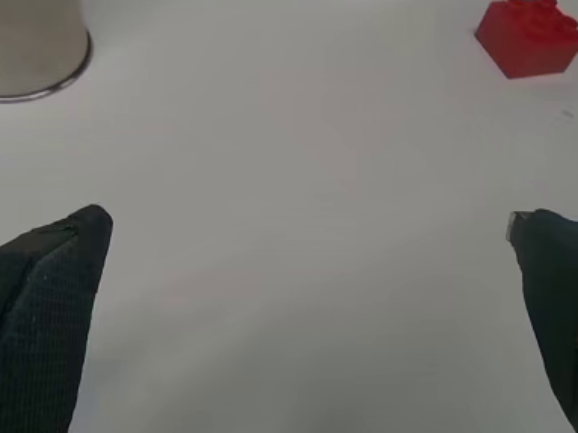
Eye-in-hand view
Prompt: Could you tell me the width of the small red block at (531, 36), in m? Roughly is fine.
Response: 0.04 m

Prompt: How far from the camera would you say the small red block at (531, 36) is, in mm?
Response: 250 mm

